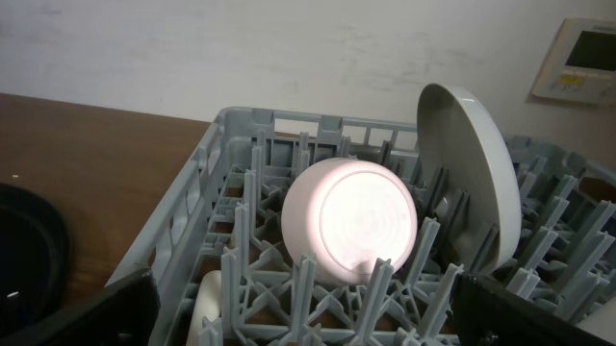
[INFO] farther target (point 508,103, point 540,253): Point 508,103
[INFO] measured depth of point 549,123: 57.6 cm
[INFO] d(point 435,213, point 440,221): 1.3 cm
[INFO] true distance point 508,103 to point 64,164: 73.8 cm
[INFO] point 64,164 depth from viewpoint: 44.8 cm
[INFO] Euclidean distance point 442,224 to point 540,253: 9.1 cm
